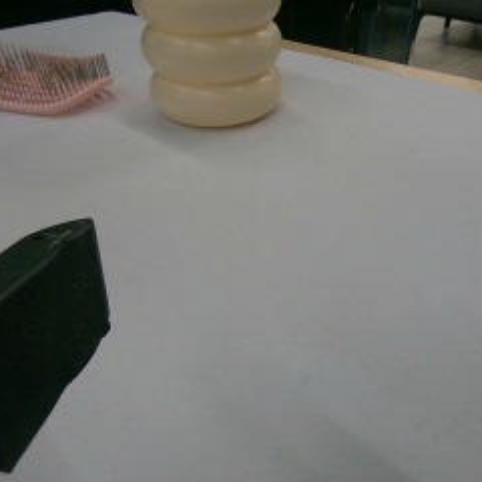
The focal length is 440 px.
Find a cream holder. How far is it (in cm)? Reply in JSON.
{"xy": [211, 61], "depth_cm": 29.3}
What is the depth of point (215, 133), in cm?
32.0
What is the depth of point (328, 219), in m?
0.234
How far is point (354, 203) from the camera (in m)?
0.246
